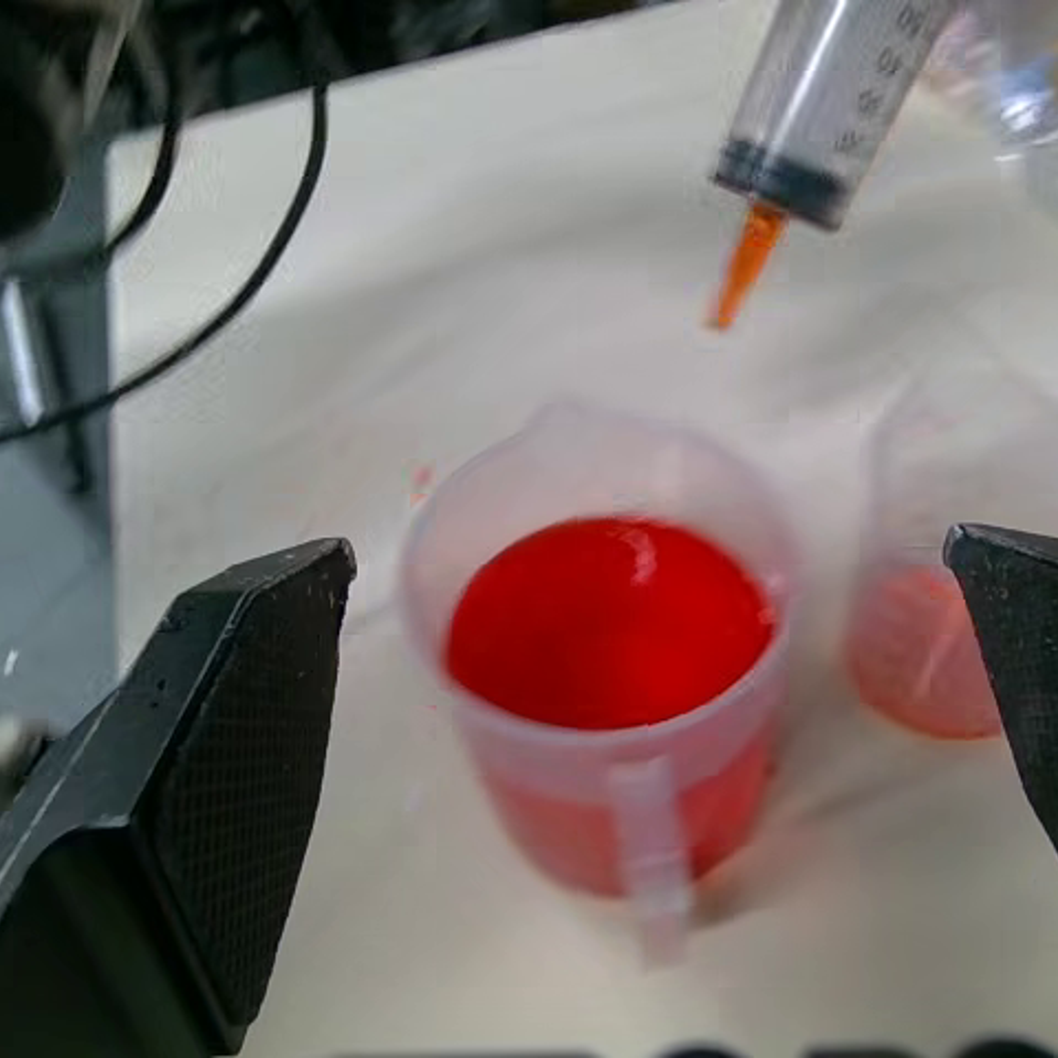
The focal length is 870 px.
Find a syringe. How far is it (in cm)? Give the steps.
Position in the image: (838, 60)
Edges: (739, 110), (863, 177)
Apparent size = sqrt((863 - 739)^2 + (177 - 110)^2) = 141 px
True size ≈ 3.6 cm
Distance = focal length * true size / apparent size = 870 * 3.6 / 141 = 22.2 cm
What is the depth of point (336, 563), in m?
0.098
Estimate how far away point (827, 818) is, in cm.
25.7
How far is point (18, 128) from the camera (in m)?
0.175
